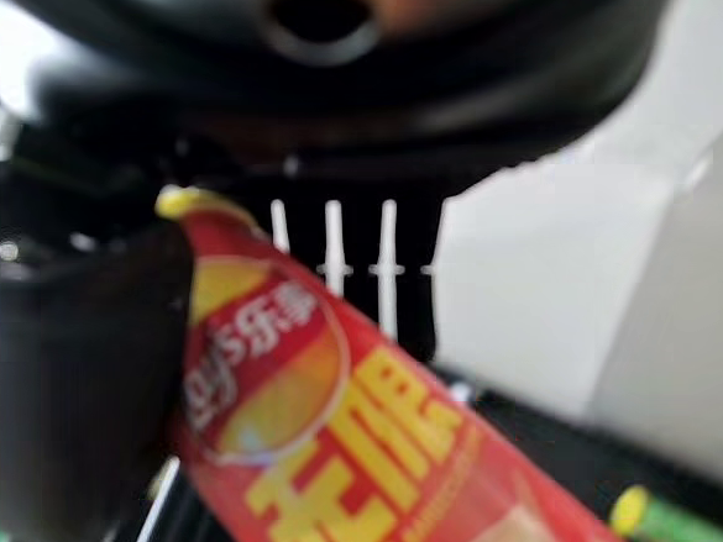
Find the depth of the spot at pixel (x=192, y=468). 7.2 cm.
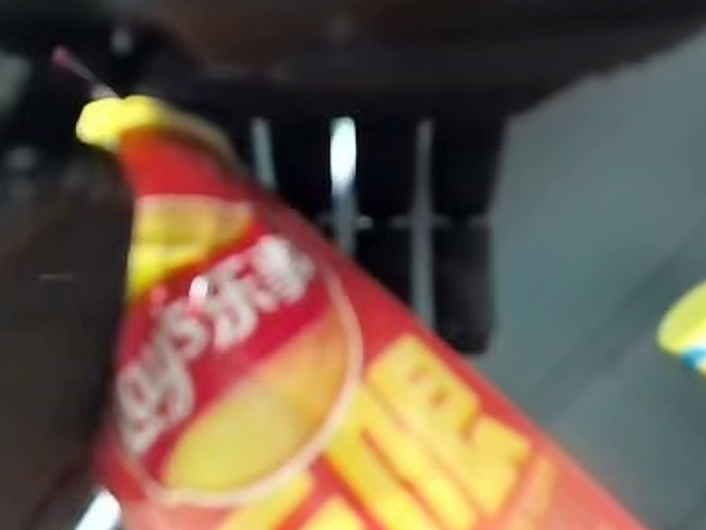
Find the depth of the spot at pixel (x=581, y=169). 52.4 cm.
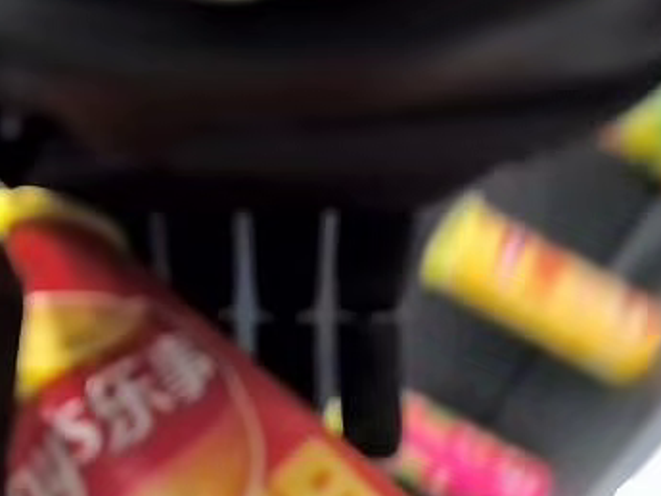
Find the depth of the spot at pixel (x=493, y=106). 6.5 cm.
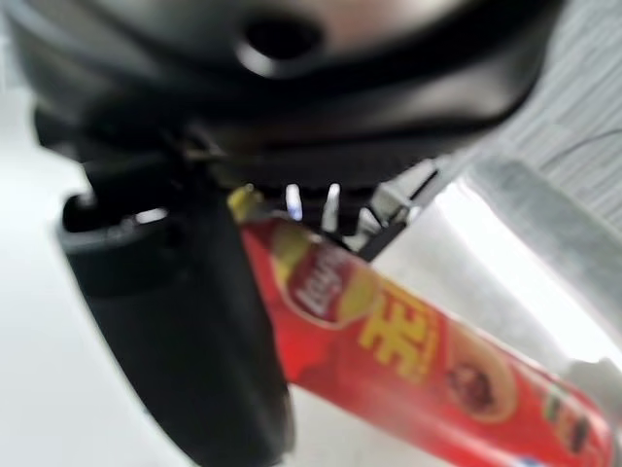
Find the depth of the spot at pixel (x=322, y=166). 6.6 cm.
